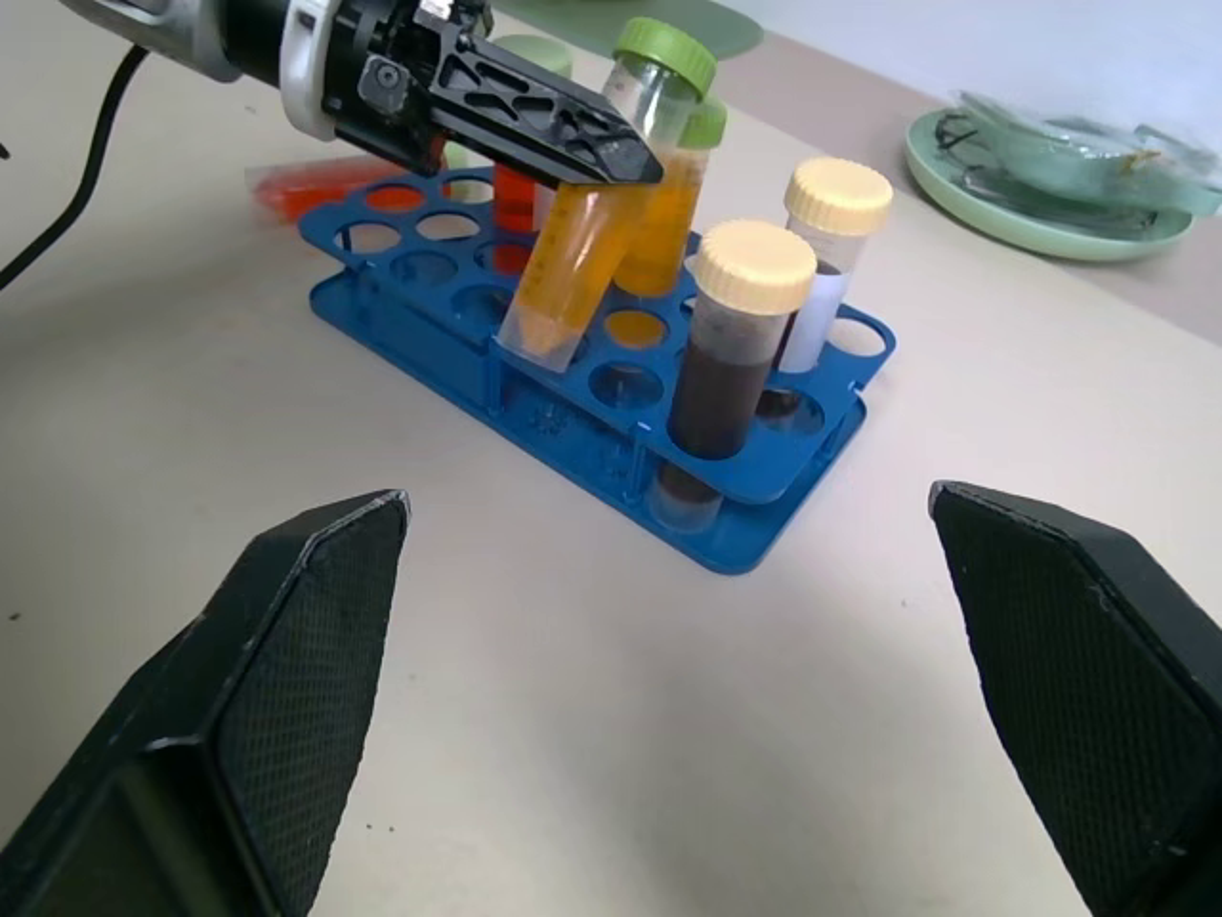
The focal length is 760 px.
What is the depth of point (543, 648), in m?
0.247
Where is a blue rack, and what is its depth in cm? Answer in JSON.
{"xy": [422, 300], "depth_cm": 29.8}
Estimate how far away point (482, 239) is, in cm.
33.2
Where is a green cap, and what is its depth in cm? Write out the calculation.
Position in the image: (652, 39)
Edges: (625, 31), (712, 74)
Size in pixels = √((712 − 625)² + (74 − 31)²) = 97 px
Actual size ≈ 3.2 cm
Distance = focal length × actual size ÷ size in pixels = 760 × 3.2 ÷ 97 = 25.1 cm
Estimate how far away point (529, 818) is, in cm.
20.9
